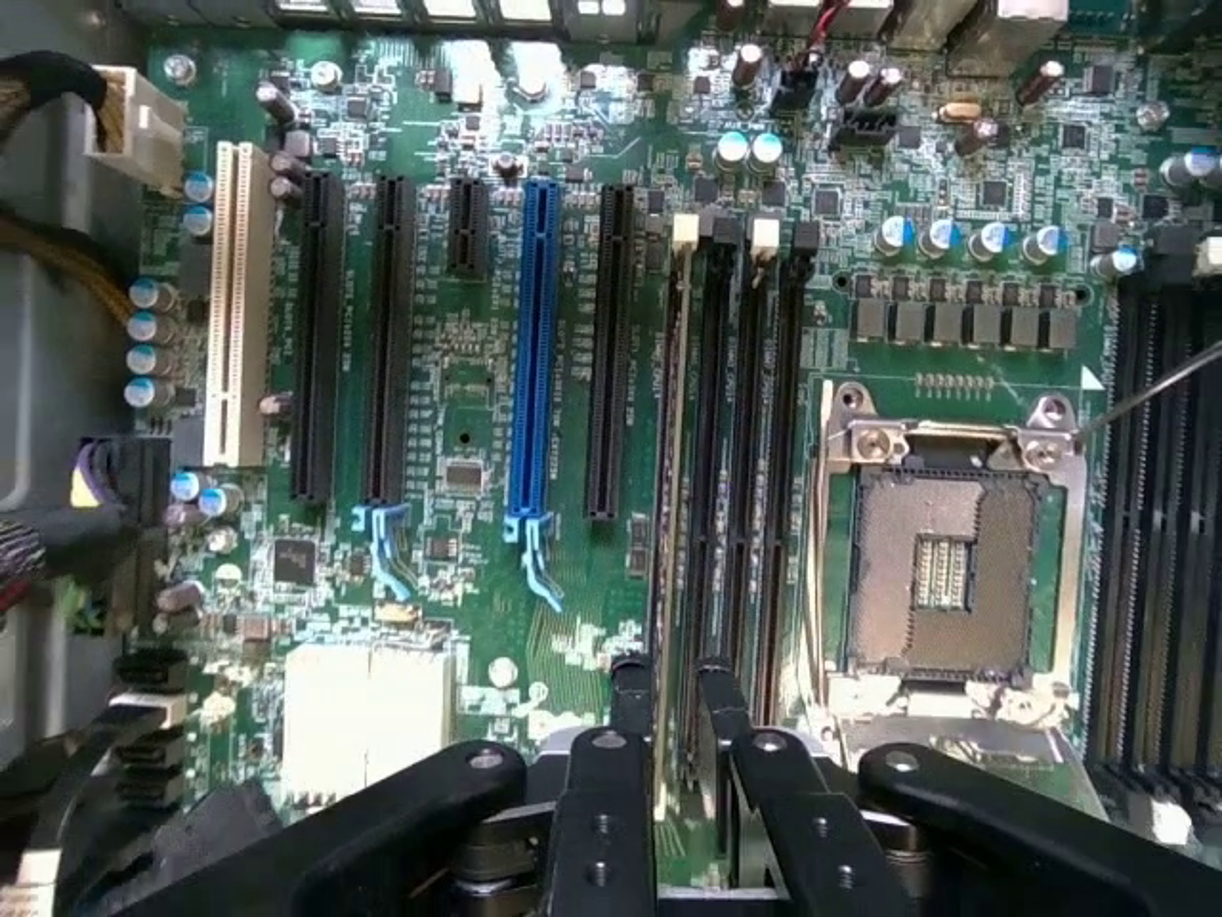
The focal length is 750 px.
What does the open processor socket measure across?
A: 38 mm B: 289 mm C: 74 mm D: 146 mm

C

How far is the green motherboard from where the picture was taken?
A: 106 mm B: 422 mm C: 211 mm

C

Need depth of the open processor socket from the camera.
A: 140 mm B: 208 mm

B

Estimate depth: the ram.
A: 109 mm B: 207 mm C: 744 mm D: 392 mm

B

